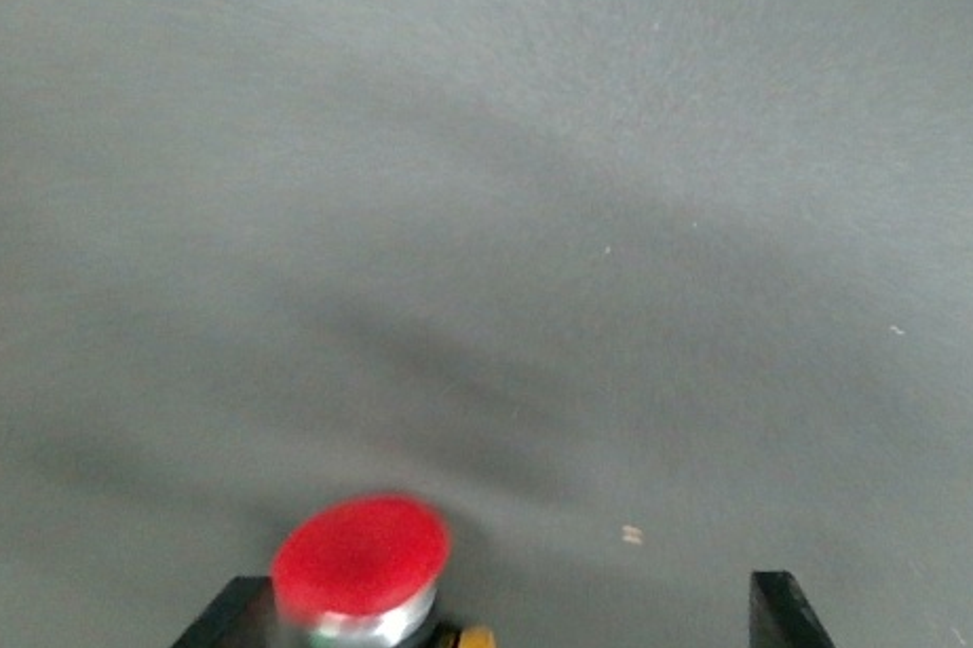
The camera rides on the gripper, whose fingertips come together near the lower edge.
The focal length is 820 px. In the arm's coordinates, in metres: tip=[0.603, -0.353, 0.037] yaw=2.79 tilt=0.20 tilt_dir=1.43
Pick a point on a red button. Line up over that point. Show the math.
Red button: at (368, 596)
Spot straight below the gripper: (519, 527)
Error right in the image ≈ -0.032 m
Error up in the image ≈ 0.002 m
Image right, in the arm's axes = (cos(yaw), sin(yaw)) = (cos(2.79), sin(2.79)) = (-0.939, 0.344)
Image up, in the arm's axes = (-sin(yaw), cos(yaw)) = (-0.344, -0.939)
Move = error right × image right + error up × image up = -0.032 × (-0.939, 0.344) + 0.002 × (-0.344, -0.939) = (0.029, -0.013) m
New position = tip + move = (0.603, -0.353) + (0.029, -0.013) = (0.632, -0.366) m
Length of the move = √(0.029² + (-0.013)²) = 0.032 m
Lined up before the move (within 0.02 m)? 0.032 ≥ 0.02, so no
